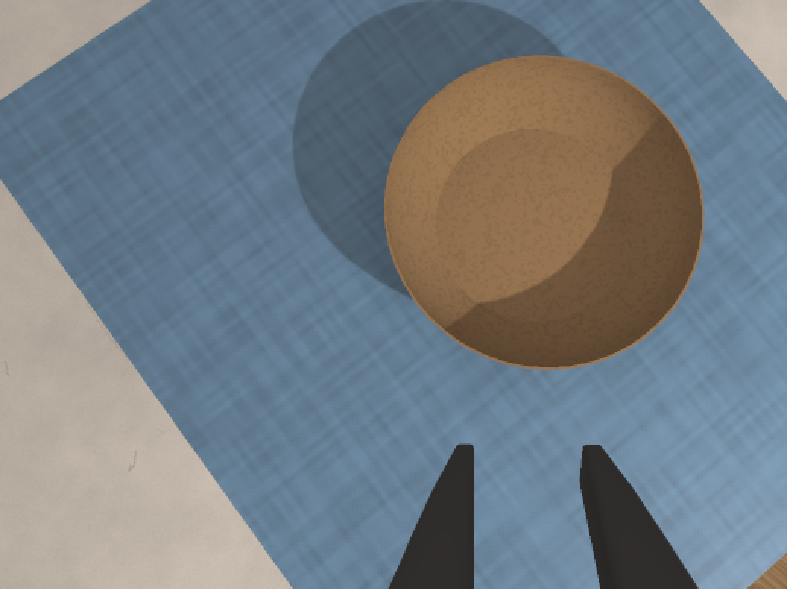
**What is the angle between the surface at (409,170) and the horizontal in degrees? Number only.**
59

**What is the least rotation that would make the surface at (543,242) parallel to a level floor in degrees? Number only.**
0

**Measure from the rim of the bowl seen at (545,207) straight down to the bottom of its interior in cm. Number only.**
4

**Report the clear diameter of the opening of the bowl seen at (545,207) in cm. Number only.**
14

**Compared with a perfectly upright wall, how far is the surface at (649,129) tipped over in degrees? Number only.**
23

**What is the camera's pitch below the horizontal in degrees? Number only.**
83

